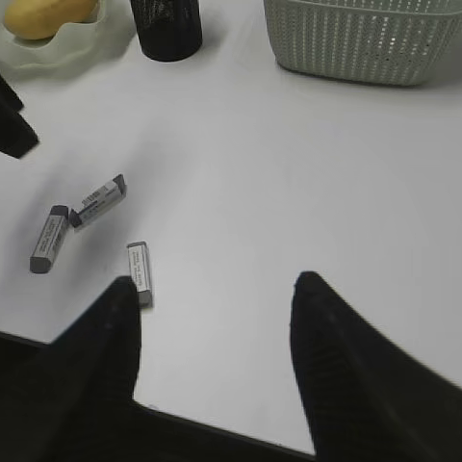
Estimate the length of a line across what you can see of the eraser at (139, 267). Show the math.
Physical size ≈ 5.6 cm
Edge pixels: (137, 243), (144, 309)
Apparent size = √((144 − 137)² + (309 − 243)²) = 66 px
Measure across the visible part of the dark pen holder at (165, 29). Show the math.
Physical size ≈ 7.4 cm
Edge pixels: (137, 31), (201, 31)
Apparent size = 201 − 137 = 64 px
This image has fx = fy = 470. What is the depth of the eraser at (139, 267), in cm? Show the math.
Depth = focal length × physical size ÷ apparent size = 470 × 5.6 ÷ 66 = 39.9 cm
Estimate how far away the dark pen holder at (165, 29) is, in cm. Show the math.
Depth = focal length × physical size ÷ apparent size = 470 × 7.4 ÷ 64 = 54.3 cm
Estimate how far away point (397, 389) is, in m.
0.07
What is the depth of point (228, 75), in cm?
53.2
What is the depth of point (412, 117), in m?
0.47
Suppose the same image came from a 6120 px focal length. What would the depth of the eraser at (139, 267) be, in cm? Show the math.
Depth = focal length × physical size ÷ apparent size = 6120 × 5.6 ÷ 66 = 519.3 cm
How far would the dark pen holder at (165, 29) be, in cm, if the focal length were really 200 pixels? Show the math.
Depth = focal length × physical size ÷ apparent size = 200 × 7.4 ÷ 64 = 23.1 cm
